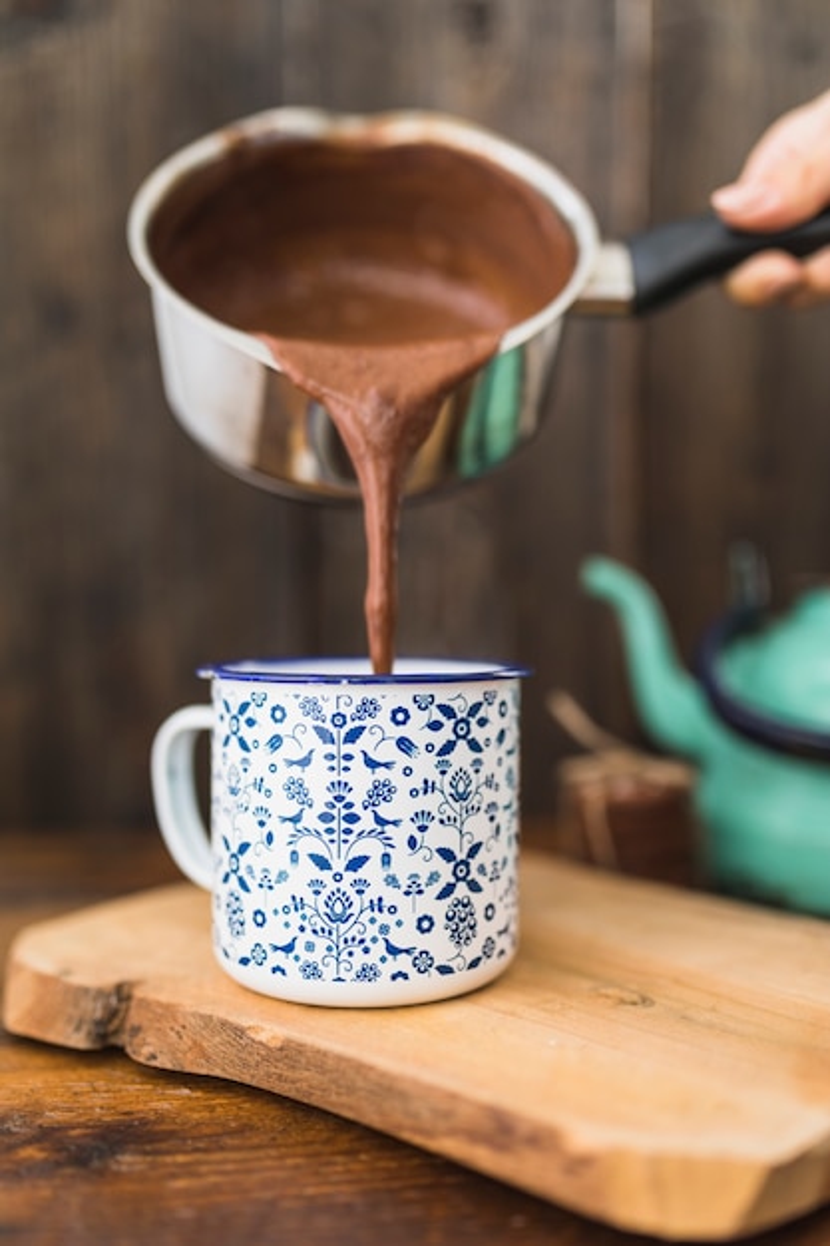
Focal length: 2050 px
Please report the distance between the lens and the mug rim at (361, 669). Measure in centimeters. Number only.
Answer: 58.2
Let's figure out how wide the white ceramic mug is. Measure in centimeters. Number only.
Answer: 9.6
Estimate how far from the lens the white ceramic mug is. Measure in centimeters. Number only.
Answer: 50.2
